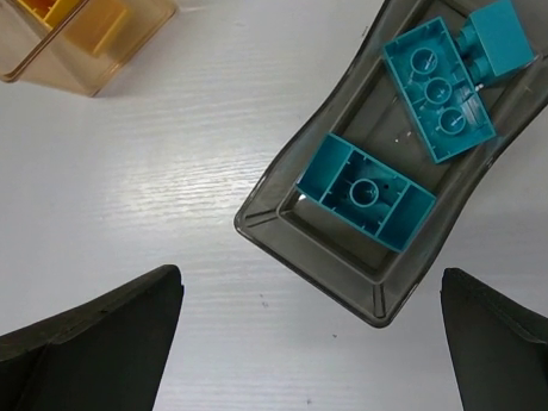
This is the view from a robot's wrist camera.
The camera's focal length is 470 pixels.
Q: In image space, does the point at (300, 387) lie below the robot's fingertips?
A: Yes.
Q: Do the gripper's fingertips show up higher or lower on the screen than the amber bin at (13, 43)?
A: Lower.
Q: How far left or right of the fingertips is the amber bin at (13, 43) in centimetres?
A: 15.4 cm left.
